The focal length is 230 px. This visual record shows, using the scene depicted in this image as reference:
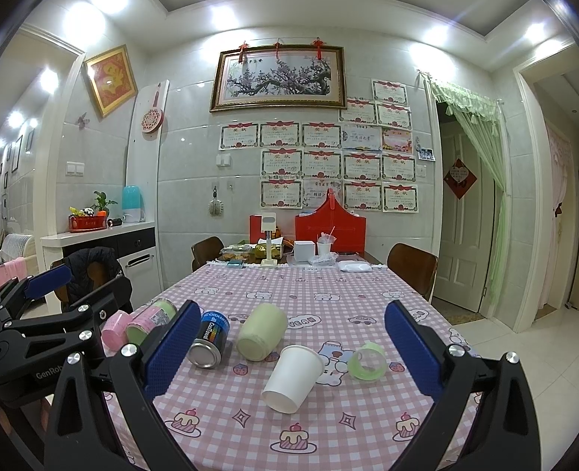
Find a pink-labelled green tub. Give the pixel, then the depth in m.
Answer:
[149, 322], 0.363 m

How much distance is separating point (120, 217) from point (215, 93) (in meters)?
1.194

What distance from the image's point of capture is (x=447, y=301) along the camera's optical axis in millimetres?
2079

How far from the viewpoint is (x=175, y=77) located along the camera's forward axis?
1433 mm

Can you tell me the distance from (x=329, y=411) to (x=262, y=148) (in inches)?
59.08

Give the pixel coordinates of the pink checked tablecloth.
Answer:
[330,434]

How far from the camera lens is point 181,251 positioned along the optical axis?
1605 mm

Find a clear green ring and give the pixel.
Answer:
[368, 361]

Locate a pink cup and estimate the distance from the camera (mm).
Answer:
(114, 335), 318 mm

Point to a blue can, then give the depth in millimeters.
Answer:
(211,344), 330 millimeters

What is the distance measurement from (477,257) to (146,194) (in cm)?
306.6

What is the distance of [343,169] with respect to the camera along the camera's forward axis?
146.1cm

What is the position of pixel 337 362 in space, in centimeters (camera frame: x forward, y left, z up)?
(36.8, -8.6, -23.0)

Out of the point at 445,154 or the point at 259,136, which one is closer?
the point at 259,136

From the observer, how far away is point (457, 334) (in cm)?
39.4

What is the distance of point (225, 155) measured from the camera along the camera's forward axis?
149.7 centimetres

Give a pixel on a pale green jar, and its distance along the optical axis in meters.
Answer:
(261, 332), 0.372 meters

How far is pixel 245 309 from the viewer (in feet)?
1.932

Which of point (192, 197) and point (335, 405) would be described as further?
point (192, 197)

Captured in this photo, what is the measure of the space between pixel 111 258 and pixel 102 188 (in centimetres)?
75.7

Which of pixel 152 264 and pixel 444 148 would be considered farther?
pixel 444 148

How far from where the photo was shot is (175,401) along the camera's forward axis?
24.4 cm

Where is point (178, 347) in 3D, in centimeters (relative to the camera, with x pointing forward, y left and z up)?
(8.5, 4.9, -4.9)
